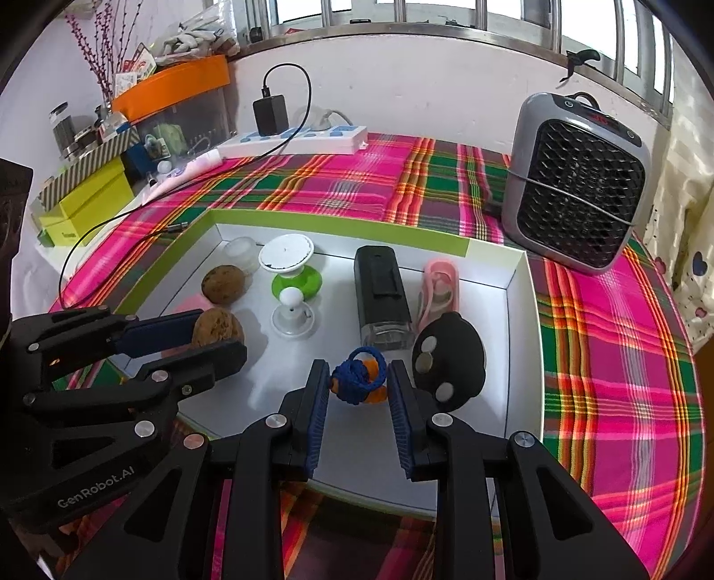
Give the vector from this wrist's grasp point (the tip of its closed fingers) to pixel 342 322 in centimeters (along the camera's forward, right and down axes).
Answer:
(3.0, -0.8, -2.3)

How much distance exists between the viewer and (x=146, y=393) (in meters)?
0.071

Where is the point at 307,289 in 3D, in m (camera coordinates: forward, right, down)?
(0.170, -0.029, -0.006)

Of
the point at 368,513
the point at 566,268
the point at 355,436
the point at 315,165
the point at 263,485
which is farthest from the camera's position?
the point at 315,165

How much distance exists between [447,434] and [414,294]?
0.107 meters

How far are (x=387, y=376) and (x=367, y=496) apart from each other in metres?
0.056

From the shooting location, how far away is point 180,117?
0.360m

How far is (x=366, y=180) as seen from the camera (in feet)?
0.924

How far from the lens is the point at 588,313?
0.149 m

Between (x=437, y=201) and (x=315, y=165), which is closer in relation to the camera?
(x=437, y=201)

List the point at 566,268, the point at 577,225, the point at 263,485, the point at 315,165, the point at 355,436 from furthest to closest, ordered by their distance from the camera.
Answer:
the point at 315,165
the point at 566,268
the point at 577,225
the point at 355,436
the point at 263,485

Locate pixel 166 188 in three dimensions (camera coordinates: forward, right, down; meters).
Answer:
(0.322, -0.288, -0.170)

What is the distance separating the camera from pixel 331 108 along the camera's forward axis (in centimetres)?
44.2

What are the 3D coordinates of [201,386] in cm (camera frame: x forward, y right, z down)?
(9.7, -6.3, 3.6)

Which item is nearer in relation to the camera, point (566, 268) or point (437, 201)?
point (566, 268)

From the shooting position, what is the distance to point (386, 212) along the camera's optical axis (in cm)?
23.3

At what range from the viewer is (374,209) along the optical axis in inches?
9.39

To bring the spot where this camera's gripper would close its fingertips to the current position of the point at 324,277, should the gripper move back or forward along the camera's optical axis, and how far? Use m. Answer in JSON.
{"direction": "forward", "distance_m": 0.054}

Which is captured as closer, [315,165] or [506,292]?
[506,292]

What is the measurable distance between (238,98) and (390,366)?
65.9 centimetres

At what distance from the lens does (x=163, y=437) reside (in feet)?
0.206

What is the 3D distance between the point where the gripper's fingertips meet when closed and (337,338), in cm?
3.0

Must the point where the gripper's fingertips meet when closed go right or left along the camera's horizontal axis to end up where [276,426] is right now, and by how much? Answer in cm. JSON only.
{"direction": "left", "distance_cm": 2.5}

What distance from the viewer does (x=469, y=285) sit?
0.170m

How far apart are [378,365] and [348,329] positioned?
0.154ft

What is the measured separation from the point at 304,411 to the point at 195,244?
0.577 feet

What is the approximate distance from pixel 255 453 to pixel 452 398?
0.271 feet
